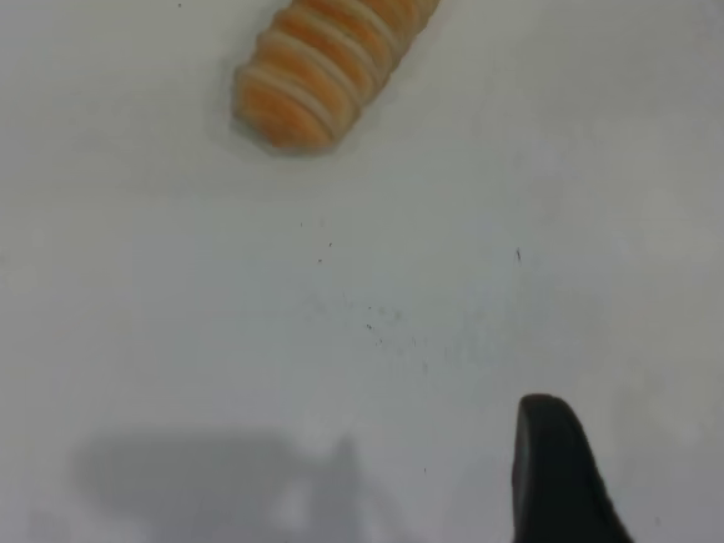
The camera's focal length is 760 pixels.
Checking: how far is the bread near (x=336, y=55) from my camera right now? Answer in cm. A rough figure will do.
38 centimeters.
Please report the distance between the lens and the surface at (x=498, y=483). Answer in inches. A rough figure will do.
4 inches.
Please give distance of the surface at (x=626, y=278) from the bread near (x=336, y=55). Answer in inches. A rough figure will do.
8 inches.
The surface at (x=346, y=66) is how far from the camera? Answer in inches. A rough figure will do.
15 inches.
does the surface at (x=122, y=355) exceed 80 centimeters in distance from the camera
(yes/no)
No.
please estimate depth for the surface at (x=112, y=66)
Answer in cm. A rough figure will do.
40 centimeters.
